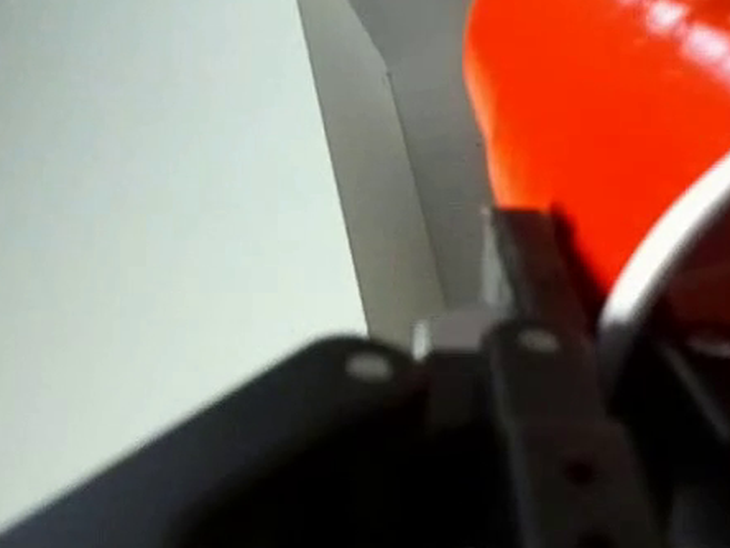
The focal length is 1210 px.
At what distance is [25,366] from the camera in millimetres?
889

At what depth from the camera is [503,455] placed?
0.342 feet

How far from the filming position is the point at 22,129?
100.2 cm

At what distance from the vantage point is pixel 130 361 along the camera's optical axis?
0.863 metres

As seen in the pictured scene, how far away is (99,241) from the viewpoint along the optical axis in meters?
0.922

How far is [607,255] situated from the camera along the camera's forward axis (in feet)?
0.488

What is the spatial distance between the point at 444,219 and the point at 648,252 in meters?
1.064

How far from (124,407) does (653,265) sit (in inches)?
29.42

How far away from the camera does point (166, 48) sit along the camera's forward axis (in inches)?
39.20

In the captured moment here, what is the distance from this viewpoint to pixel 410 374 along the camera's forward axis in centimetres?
12.1

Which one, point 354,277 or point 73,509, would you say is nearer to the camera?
point 73,509

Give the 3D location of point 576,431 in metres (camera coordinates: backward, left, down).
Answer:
(-0.105, -0.018, 0.013)

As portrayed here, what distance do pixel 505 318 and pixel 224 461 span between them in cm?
4.1

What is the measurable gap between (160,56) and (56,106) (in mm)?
98

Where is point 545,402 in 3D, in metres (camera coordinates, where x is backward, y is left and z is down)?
(-0.115, -0.017, 0.012)
